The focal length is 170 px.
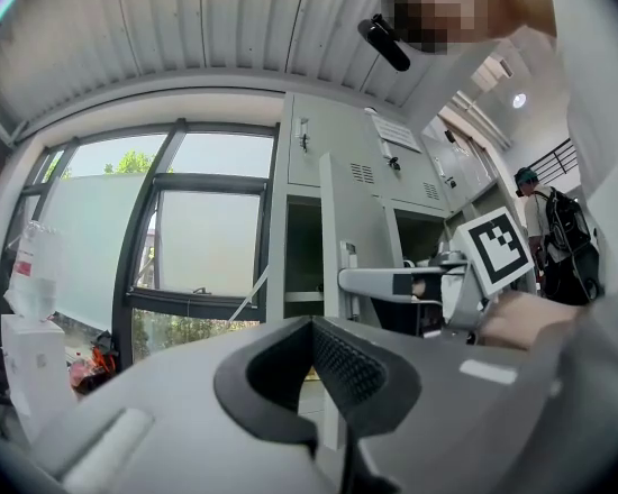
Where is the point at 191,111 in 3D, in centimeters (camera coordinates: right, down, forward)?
(-106.7, -118.8, 107.2)

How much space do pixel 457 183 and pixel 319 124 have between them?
665mm

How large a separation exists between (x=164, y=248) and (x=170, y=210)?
29.9cm

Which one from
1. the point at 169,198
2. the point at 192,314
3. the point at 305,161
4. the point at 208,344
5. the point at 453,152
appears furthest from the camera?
the point at 169,198

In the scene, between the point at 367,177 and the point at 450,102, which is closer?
the point at 367,177

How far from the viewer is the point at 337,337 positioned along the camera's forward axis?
83 mm

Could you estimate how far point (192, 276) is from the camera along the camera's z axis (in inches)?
42.33

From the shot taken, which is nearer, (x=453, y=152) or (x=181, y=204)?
(x=453, y=152)

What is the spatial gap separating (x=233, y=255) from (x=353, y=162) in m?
1.030

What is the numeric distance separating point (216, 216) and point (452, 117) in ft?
19.034

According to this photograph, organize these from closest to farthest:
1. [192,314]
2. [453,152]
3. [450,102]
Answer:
[453,152]
[192,314]
[450,102]

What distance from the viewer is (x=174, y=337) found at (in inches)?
60.33

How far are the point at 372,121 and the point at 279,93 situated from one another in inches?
43.76

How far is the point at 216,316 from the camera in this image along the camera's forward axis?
0.919 metres

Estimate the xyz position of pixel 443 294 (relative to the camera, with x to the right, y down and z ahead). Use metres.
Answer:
(0.115, 0.043, 0.121)

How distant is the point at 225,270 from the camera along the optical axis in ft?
3.722

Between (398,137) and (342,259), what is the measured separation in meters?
0.651

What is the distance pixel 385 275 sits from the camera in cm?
15.2

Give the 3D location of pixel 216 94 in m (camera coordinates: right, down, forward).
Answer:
(-0.771, -1.223, 0.975)

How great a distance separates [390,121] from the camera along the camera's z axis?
1.900 ft

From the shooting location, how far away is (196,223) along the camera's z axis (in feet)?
3.711

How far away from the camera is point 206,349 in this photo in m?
0.065

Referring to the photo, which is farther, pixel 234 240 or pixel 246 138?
pixel 246 138
